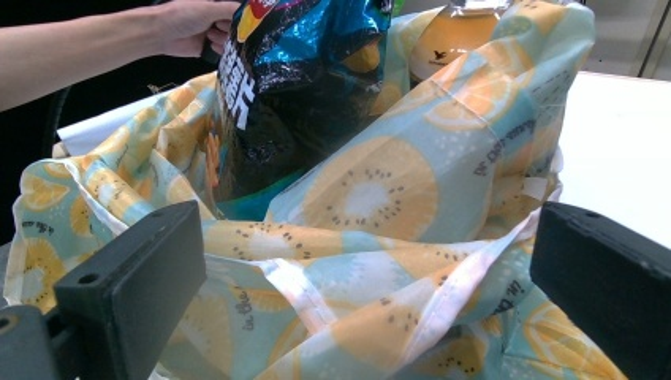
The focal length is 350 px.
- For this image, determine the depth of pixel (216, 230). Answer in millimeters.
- 110mm
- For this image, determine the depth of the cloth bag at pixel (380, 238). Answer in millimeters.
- 110mm
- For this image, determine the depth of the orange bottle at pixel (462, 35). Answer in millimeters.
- 142mm
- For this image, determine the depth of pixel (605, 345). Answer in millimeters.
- 70mm
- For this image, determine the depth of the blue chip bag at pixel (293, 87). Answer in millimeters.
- 147mm
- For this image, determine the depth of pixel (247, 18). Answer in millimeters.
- 168mm
